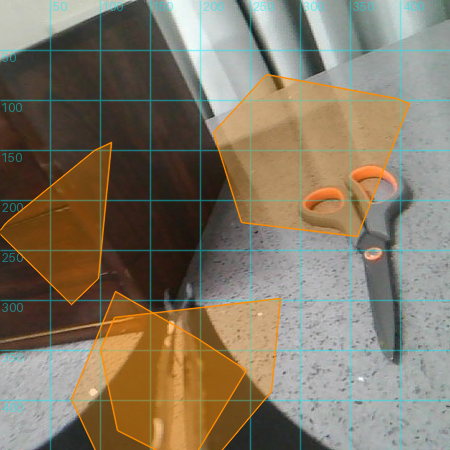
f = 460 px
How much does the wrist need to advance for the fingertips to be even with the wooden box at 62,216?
0.190 metres

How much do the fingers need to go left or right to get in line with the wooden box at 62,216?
0.075 metres left

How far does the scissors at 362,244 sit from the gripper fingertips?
0.226 metres

